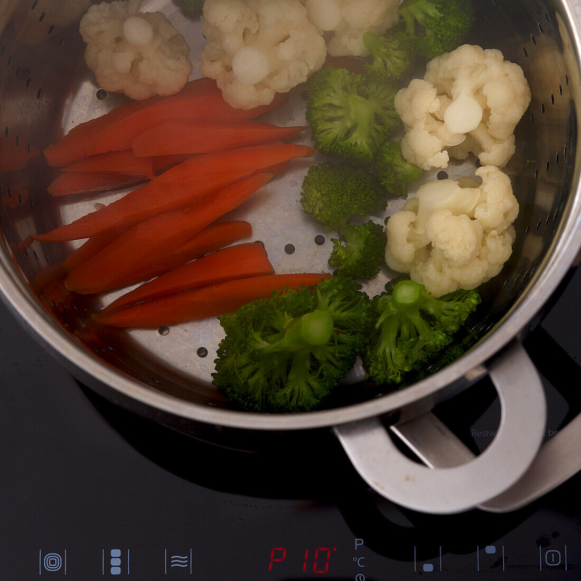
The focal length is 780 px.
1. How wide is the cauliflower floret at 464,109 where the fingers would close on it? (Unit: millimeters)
59 millimeters
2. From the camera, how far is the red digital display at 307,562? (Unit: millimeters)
327 millimeters
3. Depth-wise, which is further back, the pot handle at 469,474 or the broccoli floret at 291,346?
the broccoli floret
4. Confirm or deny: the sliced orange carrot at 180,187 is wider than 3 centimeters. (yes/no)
no
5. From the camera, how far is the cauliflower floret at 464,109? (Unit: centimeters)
35.3 centimeters
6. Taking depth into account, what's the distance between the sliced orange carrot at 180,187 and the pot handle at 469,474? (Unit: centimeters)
18.5 centimeters
